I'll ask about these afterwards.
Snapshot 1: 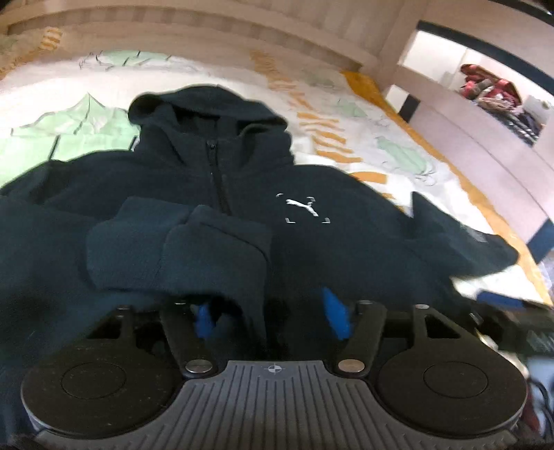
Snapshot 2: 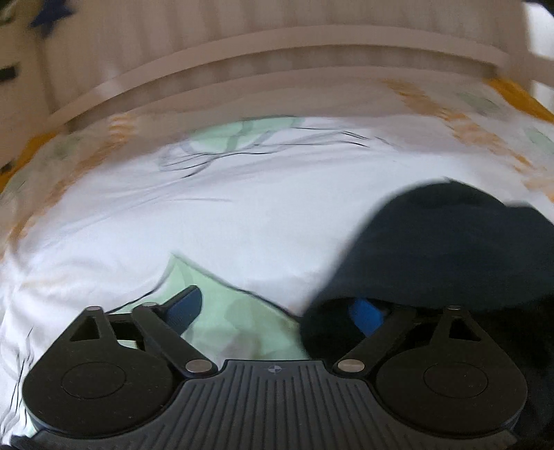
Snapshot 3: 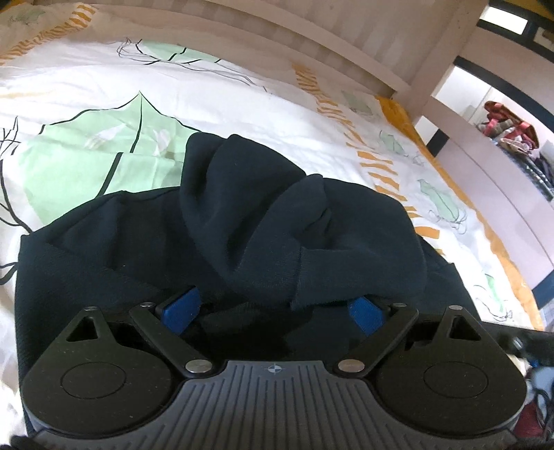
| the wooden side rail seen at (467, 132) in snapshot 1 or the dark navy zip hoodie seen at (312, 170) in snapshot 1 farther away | the wooden side rail |
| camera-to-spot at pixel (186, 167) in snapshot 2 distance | 35 centimeters |
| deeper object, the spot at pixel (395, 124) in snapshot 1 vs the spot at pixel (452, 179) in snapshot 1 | the spot at pixel (395, 124) in snapshot 1 |
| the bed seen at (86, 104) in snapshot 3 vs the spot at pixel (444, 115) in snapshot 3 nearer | the bed seen at (86, 104) in snapshot 3 |
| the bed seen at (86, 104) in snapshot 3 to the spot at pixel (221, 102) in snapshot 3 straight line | 20 centimeters |
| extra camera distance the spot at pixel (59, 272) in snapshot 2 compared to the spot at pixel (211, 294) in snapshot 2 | 3 centimeters |
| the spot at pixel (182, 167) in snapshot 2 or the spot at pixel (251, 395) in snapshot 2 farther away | the spot at pixel (182, 167) in snapshot 2 |
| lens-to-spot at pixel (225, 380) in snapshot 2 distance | 5 centimeters |
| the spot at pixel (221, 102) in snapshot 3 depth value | 35 centimeters |
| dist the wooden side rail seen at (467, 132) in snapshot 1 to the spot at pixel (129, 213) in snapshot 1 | 96 centimeters |
